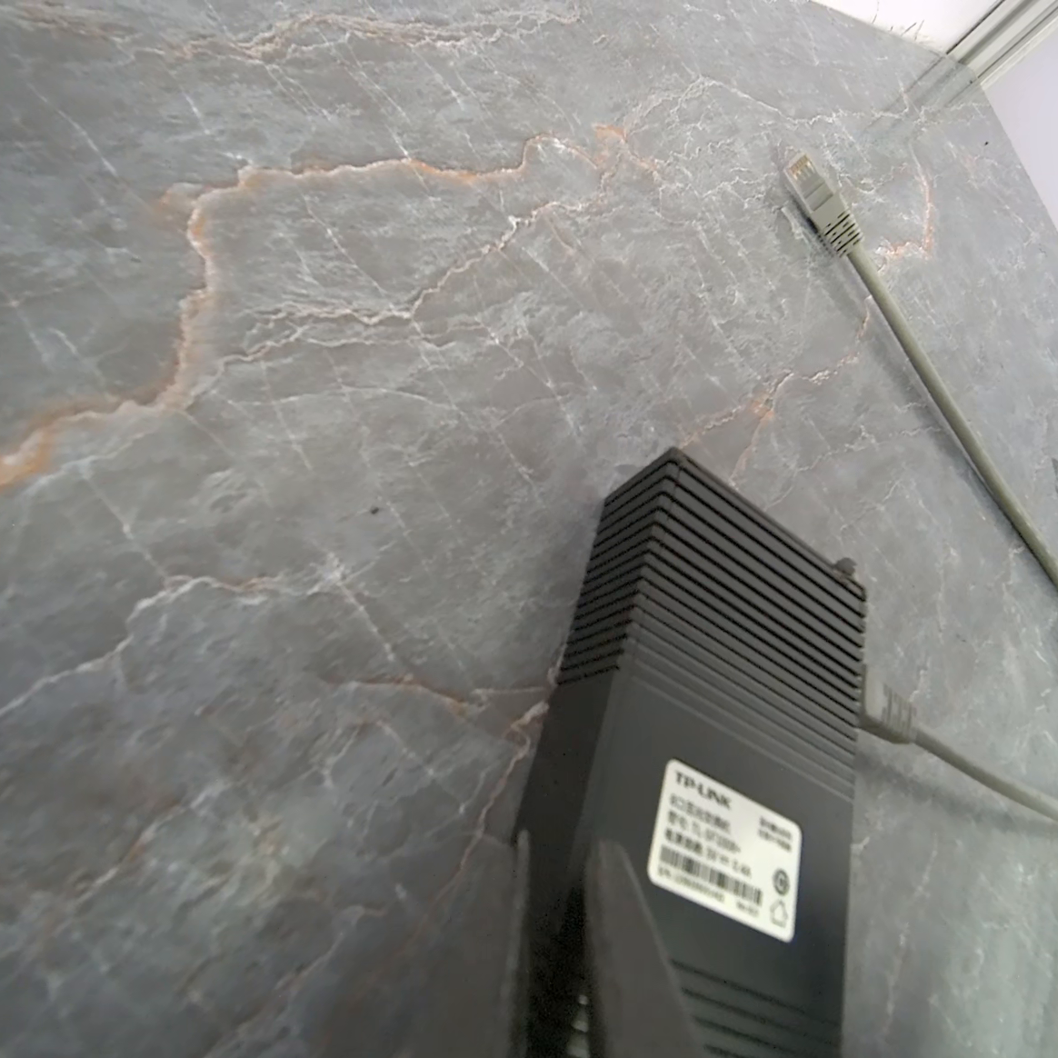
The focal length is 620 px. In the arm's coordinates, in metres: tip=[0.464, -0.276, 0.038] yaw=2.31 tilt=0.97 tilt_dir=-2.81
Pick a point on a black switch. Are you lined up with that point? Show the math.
Black switch: pixel (702, 642)
Going straight down, the gripper lands at: (541, 892)
Offset right in the image ≈ 0.035 m
Offset up in the image ≈ 0.040 m
Image right, in the arm's axes = (cos(yaw), sin(yaw)) = (cos(2.31), sin(2.31)) = (-0.674, 0.739)
Image up, in the arm's axes = (-sin(yaw), cos(yaw)) = (-0.739, -0.674)
Move = offset right × image right + offset up × image up = 0.035 × (-0.674, 0.739) + 0.040 × (-0.739, -0.674) = (-0.053, -0.001) m
Target = tip + move = (0.464, -0.276) + (-0.053, -0.001) = (0.411, -0.277) m
Length of the move = √((-0.053)² + (-0.001)²) = 0.053 m
Lined up (within 0.02 m)? 0.053 ≥ 0.02, so no
